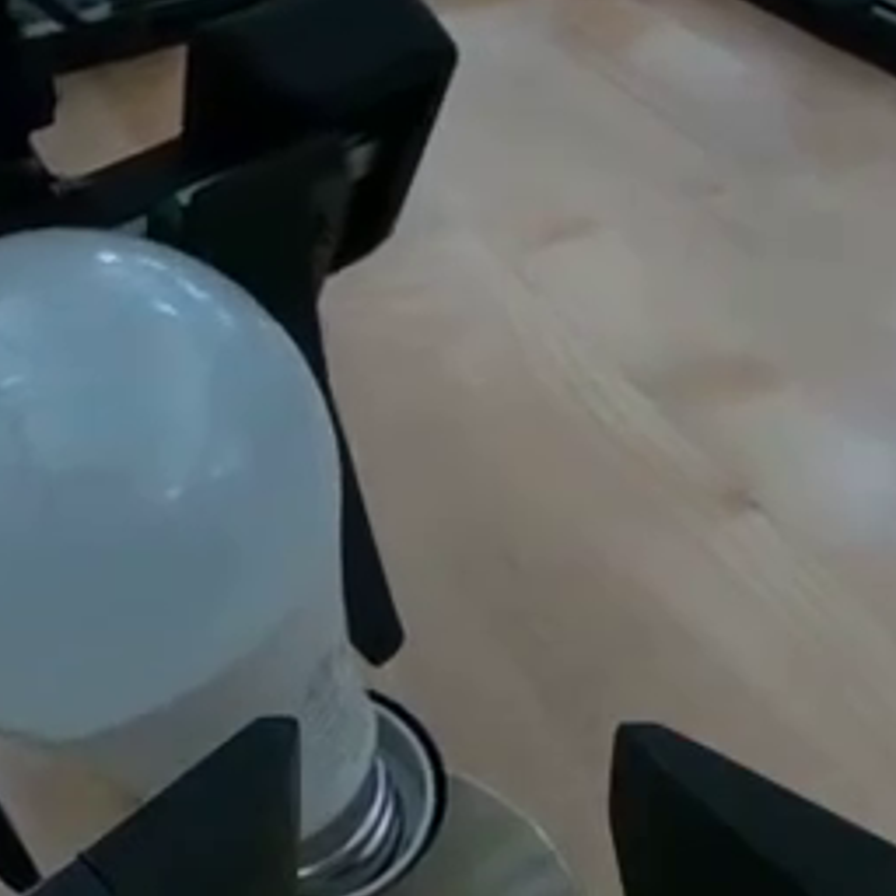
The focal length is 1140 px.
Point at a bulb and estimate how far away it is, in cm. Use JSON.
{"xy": [78, 453], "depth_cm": 9.8}
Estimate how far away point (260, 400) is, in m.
0.105
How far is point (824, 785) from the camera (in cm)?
25.0
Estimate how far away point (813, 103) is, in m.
0.459
